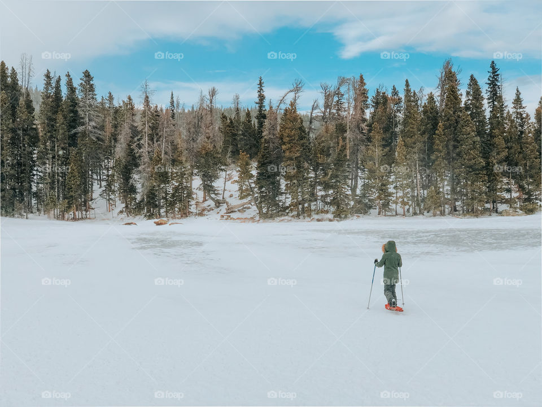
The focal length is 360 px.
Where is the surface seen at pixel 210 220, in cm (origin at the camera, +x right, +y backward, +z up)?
(-680, -4006, -187)

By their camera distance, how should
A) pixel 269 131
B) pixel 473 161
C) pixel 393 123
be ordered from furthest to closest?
1. pixel 393 123
2. pixel 269 131
3. pixel 473 161

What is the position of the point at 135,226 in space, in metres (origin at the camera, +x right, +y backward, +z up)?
(-12.99, -34.22, -2.19)

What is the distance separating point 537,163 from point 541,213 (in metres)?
6.25

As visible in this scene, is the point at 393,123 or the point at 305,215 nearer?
the point at 305,215

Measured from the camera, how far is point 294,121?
1688 inches

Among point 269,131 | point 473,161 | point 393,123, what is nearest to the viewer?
point 473,161

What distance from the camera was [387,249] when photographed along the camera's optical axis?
8.91 metres

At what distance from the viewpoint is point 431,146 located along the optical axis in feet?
144

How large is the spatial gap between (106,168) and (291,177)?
34380 millimetres

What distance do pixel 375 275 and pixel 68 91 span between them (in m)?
63.9

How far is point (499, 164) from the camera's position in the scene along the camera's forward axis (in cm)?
4250

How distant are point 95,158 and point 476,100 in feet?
181

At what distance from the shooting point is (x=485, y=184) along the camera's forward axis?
39094 millimetres

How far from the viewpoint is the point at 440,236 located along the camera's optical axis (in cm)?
2481

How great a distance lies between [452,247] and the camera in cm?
2030

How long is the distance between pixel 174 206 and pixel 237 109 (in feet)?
119

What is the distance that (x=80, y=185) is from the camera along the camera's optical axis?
1841 inches

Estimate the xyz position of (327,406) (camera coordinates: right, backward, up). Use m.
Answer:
(0.67, -4.28, -2.43)

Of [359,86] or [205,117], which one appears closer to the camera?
[359,86]

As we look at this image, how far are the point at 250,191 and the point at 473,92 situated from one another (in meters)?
31.9

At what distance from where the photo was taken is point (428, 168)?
1768 inches
